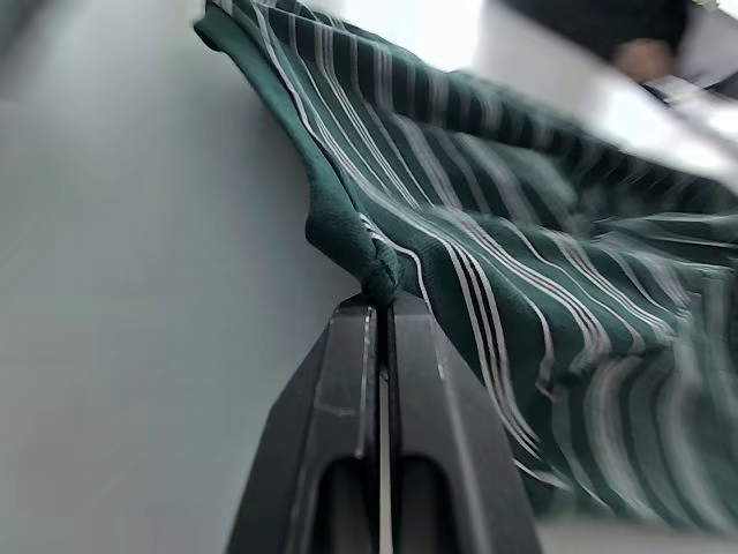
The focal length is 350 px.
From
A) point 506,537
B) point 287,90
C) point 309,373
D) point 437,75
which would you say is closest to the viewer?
point 506,537

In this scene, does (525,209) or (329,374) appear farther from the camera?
(525,209)

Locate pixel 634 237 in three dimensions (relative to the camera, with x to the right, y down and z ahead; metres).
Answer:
(0.197, -0.041, 0.265)

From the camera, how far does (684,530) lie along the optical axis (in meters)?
0.160

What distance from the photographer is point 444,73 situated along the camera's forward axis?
0.235 metres

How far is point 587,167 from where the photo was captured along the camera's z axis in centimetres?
27.9

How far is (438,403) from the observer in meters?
0.059

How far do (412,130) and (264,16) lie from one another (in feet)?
0.328

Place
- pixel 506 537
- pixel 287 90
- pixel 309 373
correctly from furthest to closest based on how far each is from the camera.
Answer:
pixel 287 90 > pixel 309 373 > pixel 506 537

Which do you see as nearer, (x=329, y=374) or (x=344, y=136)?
(x=329, y=374)

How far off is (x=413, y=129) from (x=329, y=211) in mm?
151

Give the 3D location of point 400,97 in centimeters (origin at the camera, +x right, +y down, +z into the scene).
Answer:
(1.7, -12.2, 22.1)

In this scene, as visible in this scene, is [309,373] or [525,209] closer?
[309,373]

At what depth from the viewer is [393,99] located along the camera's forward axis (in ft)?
0.721

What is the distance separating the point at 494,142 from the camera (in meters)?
0.248

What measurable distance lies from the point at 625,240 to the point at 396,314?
259 mm

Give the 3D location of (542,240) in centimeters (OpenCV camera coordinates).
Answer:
(9.8, -2.9, 20.4)

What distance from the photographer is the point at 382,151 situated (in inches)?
8.01

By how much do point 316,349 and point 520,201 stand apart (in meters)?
0.201

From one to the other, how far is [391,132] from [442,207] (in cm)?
5.7

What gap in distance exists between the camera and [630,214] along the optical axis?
11.19 inches

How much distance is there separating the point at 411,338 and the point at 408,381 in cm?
1.1

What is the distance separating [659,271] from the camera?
0.745ft
